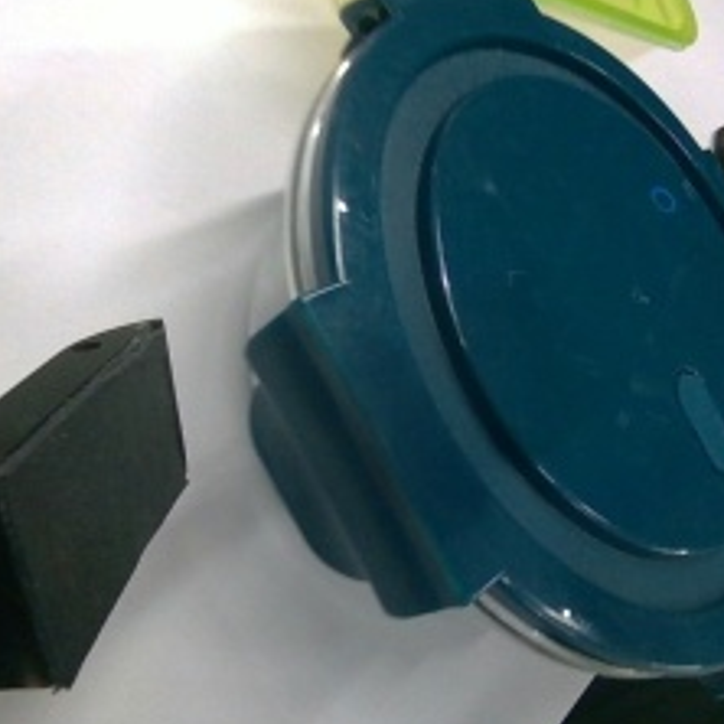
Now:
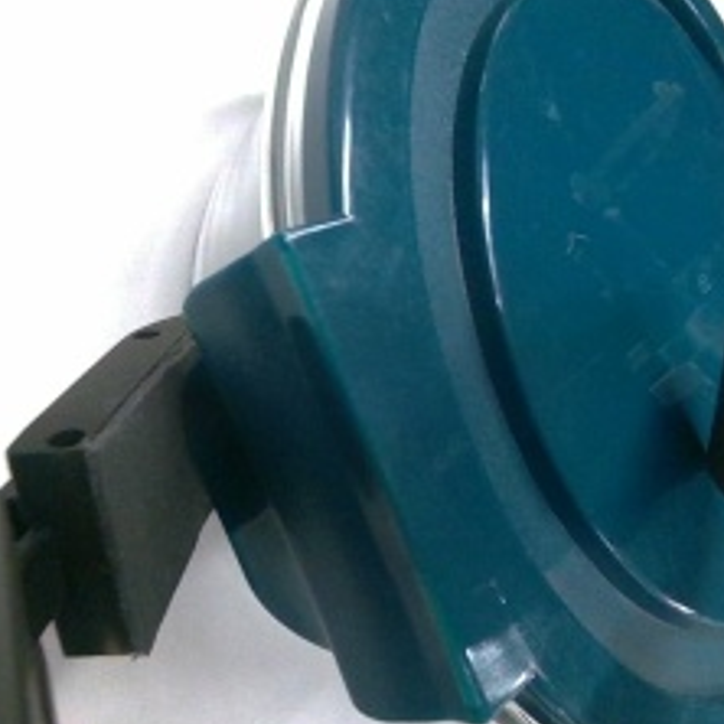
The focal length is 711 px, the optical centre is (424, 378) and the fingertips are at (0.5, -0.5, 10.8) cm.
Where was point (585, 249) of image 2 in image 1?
[525, 281]
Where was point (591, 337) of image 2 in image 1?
[546, 347]
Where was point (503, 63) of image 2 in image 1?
[448, 158]
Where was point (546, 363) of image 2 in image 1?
[509, 368]
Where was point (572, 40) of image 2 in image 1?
[505, 132]
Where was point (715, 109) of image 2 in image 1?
[644, 161]
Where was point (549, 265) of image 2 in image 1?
[495, 296]
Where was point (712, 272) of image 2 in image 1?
[649, 287]
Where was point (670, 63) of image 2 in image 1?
[596, 133]
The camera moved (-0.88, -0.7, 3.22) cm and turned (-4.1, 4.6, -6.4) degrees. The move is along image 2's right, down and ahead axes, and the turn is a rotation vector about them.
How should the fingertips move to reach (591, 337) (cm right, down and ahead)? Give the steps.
Same point in image 1: (546, 347)
Lens distortion: small
With the camera's turn undone = (546, 347) rotated by (4.1, -4.6, 6.4) degrees = (494, 307)
Shift in x = 494 - 591 = -97 px
Pixels from centre = 494 - 424 = 70 px
Depth = (focal length * move right - pixels from centre * move ahead) / shift = (711 * (-0.88) - 70 * 3.22) / (-97) = (-625.68 - 225.4) / (-97) = -851.08 / (-97) = 8.8 cm
Right of the camera = (x - centre x) * depth / focal length = (591 - 424) * 8.8 / 711 = 2.1 cm
Down from the camera = (y - centre y) * depth / focal length = (337 - 378) * 8.8 / 711 = -0.5 cm
Offset = (right, down, depth) - fingertips = (2.1, -0.5, 8.8) - (0.5, -0.5, 10.8) = (1.6, 0.0, -2.0) cm
Would closing now pinch that exact spot? yes
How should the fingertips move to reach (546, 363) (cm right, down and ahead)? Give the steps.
Same point in image 1: (509, 368)
Lens distortion: small
With the camera's turn undone = (509, 368) rotated by (4.1, -4.6, 6.4) degrees = (455, 324)
Shift in x = 455 - 546 = -91 px
Pixels from centre = 455 - 424 = 31 px
Depth = (focal length * move right - pixels from centre * move ahead) / shift = (711 * (-0.88) - 31 * 3.22) / (-91) = (-625.68 - 99.82) / (-91) = -725.5 / (-91) = 8.0 cm
Right of the camera = (x - centre x) * depth / focal length = (546 - 424) * 8.0 / 711 = 1.4 cm
Down from the camera = (y - centre y) * depth / focal length = (363 - 378) * 8.0 / 711 = -0.2 cm
Offset = (right, down, depth) - fingertips = (1.4, -0.2, 8.0) - (0.5, -0.5, 10.8) = (0.9, 0.3, -2.8) cm
Would closing now pinch that exact spot? maybe
